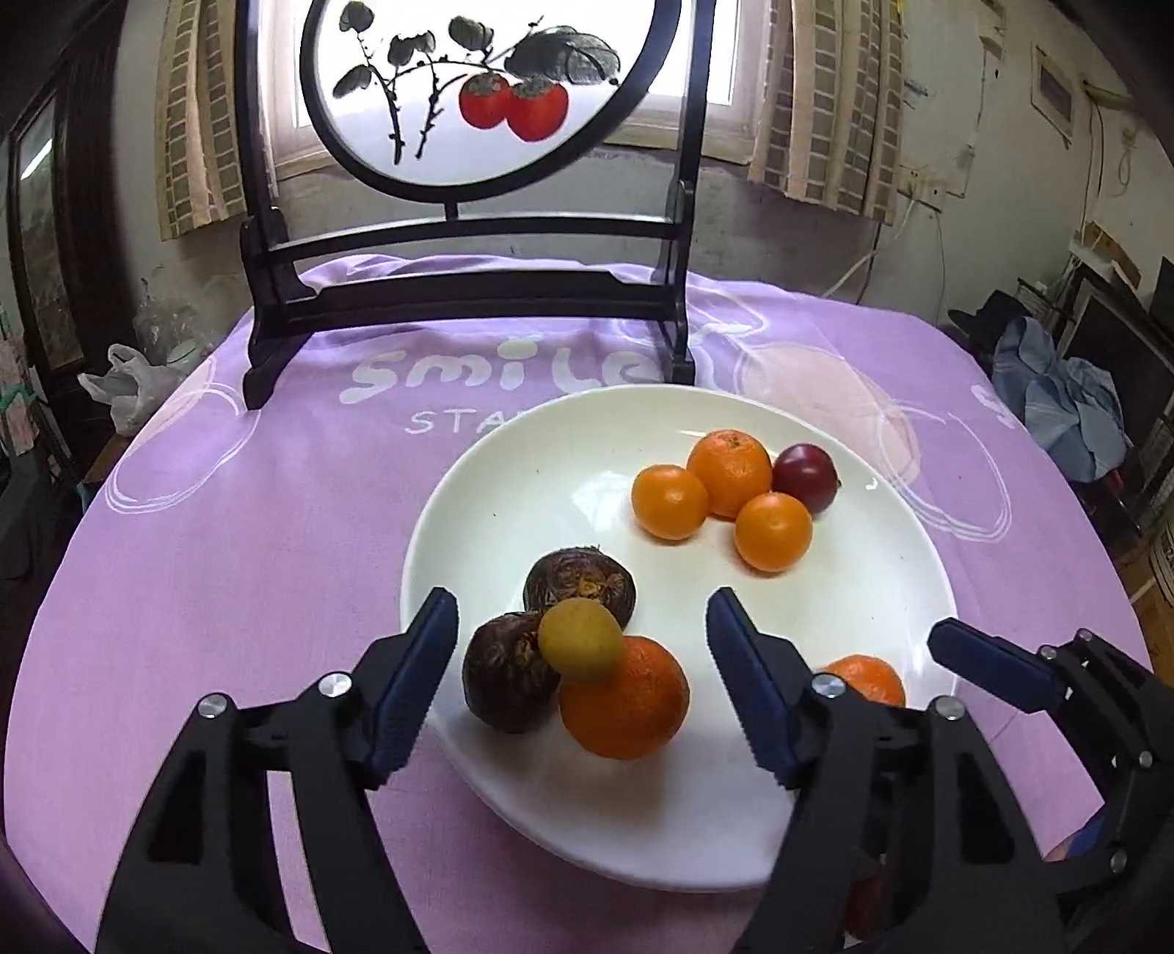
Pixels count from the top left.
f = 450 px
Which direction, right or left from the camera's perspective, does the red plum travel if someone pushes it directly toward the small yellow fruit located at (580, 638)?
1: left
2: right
1
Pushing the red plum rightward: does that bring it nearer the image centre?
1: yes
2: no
2
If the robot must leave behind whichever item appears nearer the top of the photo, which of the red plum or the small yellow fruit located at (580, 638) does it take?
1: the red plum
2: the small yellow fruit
2
